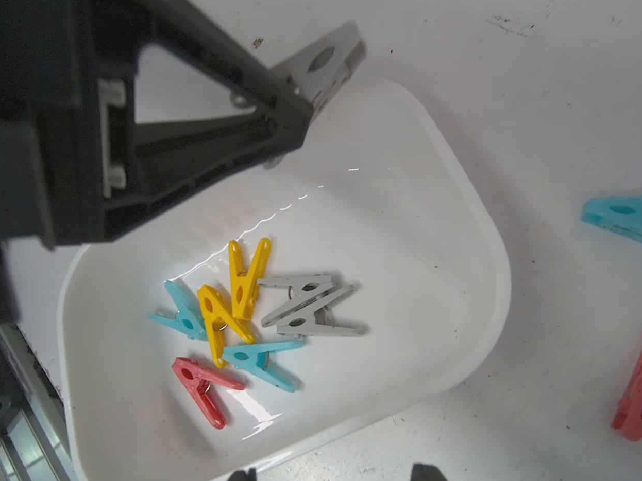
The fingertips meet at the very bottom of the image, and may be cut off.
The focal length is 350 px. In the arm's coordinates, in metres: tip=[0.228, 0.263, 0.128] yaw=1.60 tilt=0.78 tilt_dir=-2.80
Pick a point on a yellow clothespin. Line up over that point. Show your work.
Yellow clothespin: at (242, 279)
Where the gripper would land: (369, 429)
Error right in the image ≈ -0.080 m
Error up in the image ≈ 0.088 m
Image right, in the arm's axes = (cos(yaw), sin(yaw)) = (cos(1.60), sin(1.60)) = (-0.029, 1.000)
Image up, in the arm's axes = (-sin(yaw), cos(yaw)) = (-1.000, -0.029)
Move = error right × image right + error up × image up = -0.080 × (-0.029, 1.000) + 0.088 × (-1.000, -0.029) = (-0.086, -0.083) m
New position = tip + move = (0.228, 0.263) + (-0.086, -0.083) = (0.142, 0.180) m
Distance to move = √((-0.086)² + (-0.083)²) = 0.120 m
Lined up before the move (within 0.02 m)? 0.120 ≥ 0.02, so no
